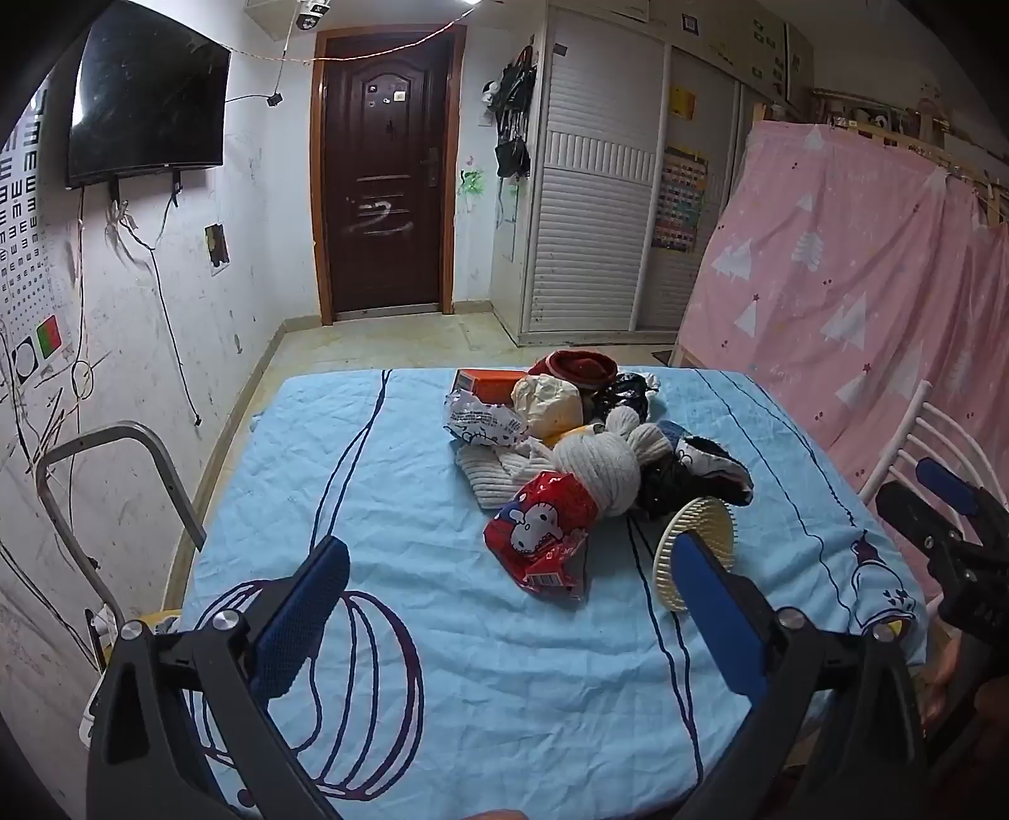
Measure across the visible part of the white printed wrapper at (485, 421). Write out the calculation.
Actual size ≈ 3.1 cm
Endpoints: (476, 444), (492, 404)
Size in pixels = √((492 − 476)² + (444 − 404)²) = 43 px
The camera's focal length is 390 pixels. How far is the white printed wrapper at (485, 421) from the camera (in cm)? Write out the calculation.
Distance from the camera = focal length × actual size ÷ size in pixels = 390 × 3.1 ÷ 43 = 28.1 cm
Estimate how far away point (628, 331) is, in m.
2.314
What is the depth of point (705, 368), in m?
1.635
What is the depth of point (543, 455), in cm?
24.8
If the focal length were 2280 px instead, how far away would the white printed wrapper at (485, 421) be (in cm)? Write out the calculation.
Distance from the camera = focal length × actual size ÷ size in pixels = 2280 × 3.1 ÷ 43 = 164.4 cm
